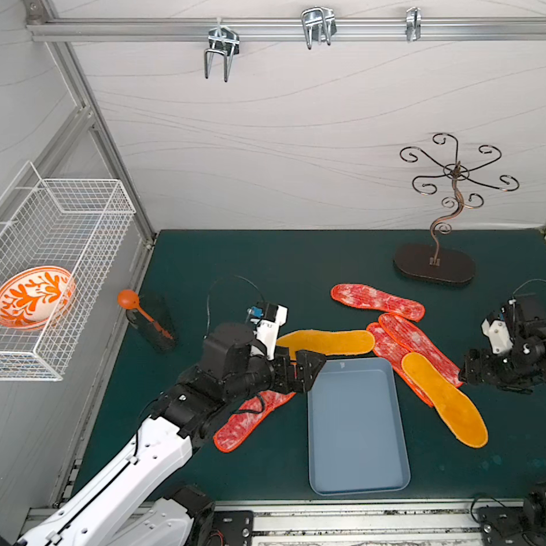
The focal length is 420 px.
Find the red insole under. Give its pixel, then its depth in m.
(383, 347), 0.995 m
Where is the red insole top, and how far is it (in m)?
(351, 295), 1.092 m
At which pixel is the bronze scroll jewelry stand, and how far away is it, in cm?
(425, 261), 115.4 cm
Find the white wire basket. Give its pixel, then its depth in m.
(17, 305), 0.658 m
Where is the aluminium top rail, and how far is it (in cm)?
(39, 30), 79.0 cm
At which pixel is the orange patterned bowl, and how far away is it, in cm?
(31, 298), 67.5 cm
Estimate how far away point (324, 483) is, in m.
0.809
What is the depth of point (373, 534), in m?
0.764
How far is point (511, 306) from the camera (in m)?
0.711
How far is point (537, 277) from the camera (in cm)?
115.0
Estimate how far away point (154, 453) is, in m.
0.504
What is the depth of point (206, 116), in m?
1.006
